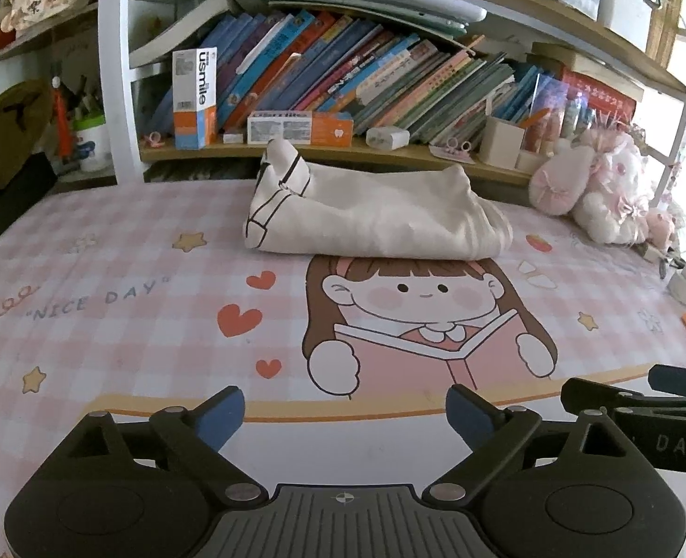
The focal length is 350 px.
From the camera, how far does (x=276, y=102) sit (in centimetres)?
46.6

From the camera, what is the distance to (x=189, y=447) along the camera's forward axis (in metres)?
0.070

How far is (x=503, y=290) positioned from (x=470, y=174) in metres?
0.239

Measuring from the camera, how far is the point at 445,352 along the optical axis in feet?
0.789

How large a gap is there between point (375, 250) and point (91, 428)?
26.1cm

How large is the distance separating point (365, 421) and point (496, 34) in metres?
0.635

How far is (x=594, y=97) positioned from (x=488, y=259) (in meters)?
0.433

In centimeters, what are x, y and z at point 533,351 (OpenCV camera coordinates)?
(15.3, 5.6, 24.7)

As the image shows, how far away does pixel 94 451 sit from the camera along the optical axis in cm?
6.6

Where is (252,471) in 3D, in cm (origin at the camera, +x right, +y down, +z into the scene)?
(-4.9, 10.1, 16.1)

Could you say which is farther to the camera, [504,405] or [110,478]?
[504,405]

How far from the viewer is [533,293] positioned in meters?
0.307

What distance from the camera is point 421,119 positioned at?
0.490 meters

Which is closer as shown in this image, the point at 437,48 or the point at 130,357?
the point at 130,357

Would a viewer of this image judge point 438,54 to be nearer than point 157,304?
No

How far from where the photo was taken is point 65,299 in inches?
9.64

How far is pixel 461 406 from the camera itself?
115 mm
